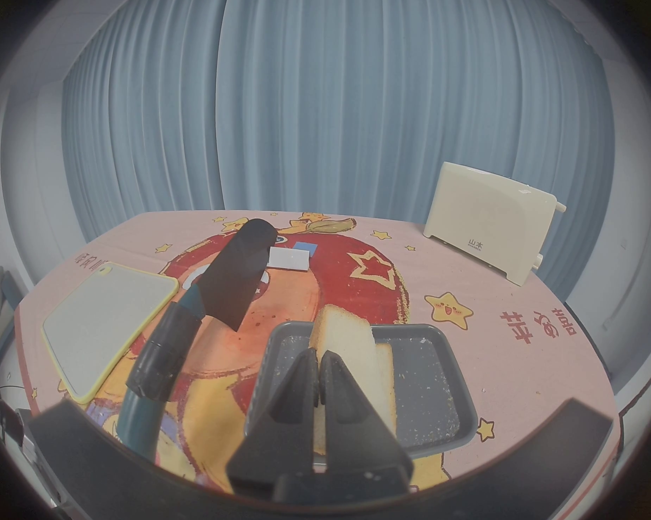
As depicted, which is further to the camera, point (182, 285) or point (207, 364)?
point (182, 285)

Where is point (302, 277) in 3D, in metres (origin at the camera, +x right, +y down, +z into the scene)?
(-0.029, 0.023, 0.233)

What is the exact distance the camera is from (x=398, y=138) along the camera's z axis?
0.71 metres

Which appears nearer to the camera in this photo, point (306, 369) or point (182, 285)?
point (306, 369)

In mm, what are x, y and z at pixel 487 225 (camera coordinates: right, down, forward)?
(281, -60, 253)

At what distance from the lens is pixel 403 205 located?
0.88 metres

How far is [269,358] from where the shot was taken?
12.7cm

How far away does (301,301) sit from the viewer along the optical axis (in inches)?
7.79

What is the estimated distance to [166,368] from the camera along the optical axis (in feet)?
0.25

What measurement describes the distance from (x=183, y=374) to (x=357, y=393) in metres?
0.15

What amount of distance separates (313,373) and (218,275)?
0.12m

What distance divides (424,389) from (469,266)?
0.25 metres

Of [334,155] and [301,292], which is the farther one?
[334,155]

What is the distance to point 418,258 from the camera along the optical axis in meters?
0.29

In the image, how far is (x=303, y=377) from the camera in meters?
0.07

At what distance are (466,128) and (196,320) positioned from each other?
1134mm

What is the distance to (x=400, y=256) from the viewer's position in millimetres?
290

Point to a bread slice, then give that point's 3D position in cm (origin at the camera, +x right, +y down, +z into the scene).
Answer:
[343, 334], at (1.0, 4.2, 9.9)

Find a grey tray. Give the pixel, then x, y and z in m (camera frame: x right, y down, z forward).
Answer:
(447, 403), at (0.093, 0.109, 0.100)
